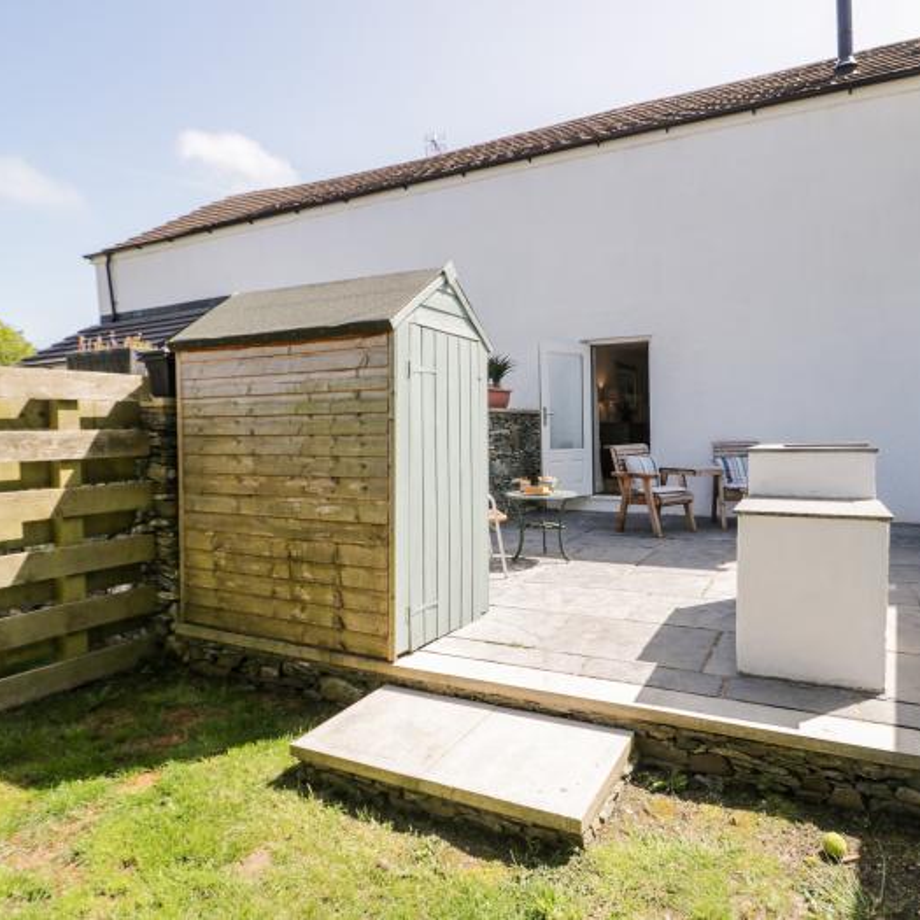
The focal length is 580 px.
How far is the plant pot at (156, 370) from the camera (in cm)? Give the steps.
Edge pixels: (158, 349), (160, 397)
Physical size ≈ 31.5 cm
Size in pixels = √((160 − 158)² + (397 − 349)²) = 48 px
Distance = focal length × physical size ÷ size in pixels = 580 × 31.5 ÷ 48 = 380.6 cm
